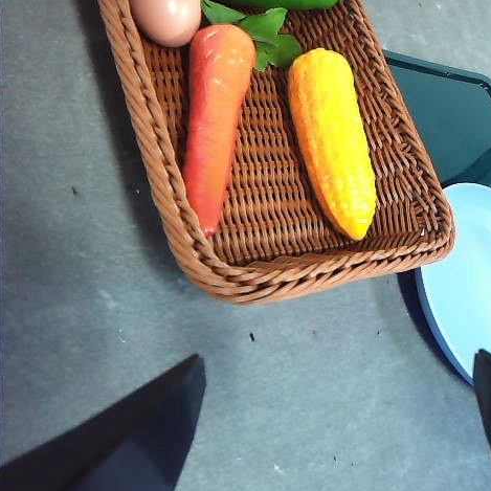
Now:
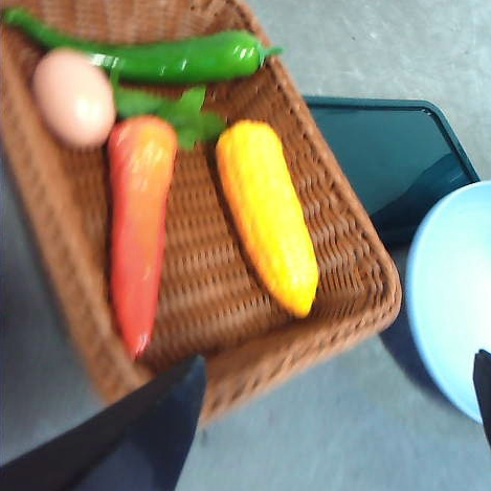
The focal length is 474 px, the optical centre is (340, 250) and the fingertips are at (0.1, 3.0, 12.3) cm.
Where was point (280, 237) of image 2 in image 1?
[345, 161]
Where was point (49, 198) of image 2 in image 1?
[140, 72]
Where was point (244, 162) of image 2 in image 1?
[317, 84]
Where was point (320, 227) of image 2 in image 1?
[381, 163]
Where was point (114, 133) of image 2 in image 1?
[198, 35]
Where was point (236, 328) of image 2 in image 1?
[290, 244]
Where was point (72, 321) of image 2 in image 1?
[154, 182]
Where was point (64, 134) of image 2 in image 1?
[153, 26]
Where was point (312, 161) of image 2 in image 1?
[380, 98]
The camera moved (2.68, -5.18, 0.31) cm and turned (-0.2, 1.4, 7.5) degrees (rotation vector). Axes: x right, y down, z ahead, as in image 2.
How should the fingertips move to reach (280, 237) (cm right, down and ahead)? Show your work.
Match in image 1: (345, 161)
Lens distortion: small
Without the rotation = (345, 161) rotated by (0.2, -1.4, -7.5) degrees = (322, 160)
Shift in y = 160 − 237 = -77 px
Pixels from centre = 160 − 250 = -90 px
Depth = (focal length × move down − pixels from centre × move ahead) / shift = (474 × (-5.18) − (-90) × 0.31) / (-77) = (-2455.32 − (-27.9)) / (-77) = -2427.42 / (-77) = 31.5 cm
Right of the camera = (x − centre x) × depth / focal length = (280 − 340) × 31.5 / 474 = -4.0 cm
Down from the camera = (y − centre y) × depth / focal length = (237 − 250) × 31.5 / 474 = -0.9 cm
Offset = (right, down, depth) − fingertips = (-4.0, -0.9, 31.5) − (0.1, 3.0, 12.3) = (-4.1, -3.9, 19.2) cm
Would the fingertips close on that exact spot? no
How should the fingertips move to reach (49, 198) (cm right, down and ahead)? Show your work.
Match in image 1: (140, 72)
Lens distortion: small
Without the rotation = (140, 72) rotated by (0.2, -1.4, -7.5) degrees = (104, 97)
Shift in y = 97 − 198 = -101 px
Pixels from centre = 97 − 250 = -153 px
Depth = (focal length × move down − pixels from centre × move ahead) / shift = (474 × (-5.18) − (-153) × 0.31) / (-101) = (-2455.32 − (-47.43)) / (-101) = -2407.89 / (-101) = 23.8 cm
Right of the camera ≈ -14.4 cm
Down from the camera ≈ -2.6 cm
Offset = (right, down, depth) − fingertips = (-14.4, -2.6, 23.8) − (0.1, 3.0, 12.3) = (-14.5, -5.6, 11.5) cm
Would the fingertips close on that exact spot? no
